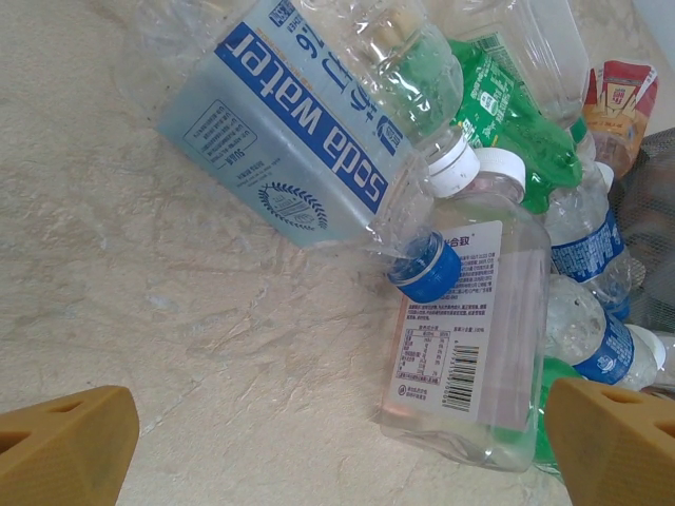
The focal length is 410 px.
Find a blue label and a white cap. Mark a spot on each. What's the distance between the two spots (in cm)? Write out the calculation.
Blue label: pixel (582, 258), depth ≈ 30.3 cm
White cap: pixel (454, 171), depth ≈ 20.3 cm
Gap in the image plane ≈ 13.4 cm
Depth gap = 30.3 - 20.3 = 10.0 cm
Total distance = sqrt(gap in the image plane^2 + depth gap^2) = sqrt(13.4^2 + 10.0^2) = 16.7 cm
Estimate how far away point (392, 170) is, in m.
0.162
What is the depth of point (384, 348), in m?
0.220
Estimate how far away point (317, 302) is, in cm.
19.8
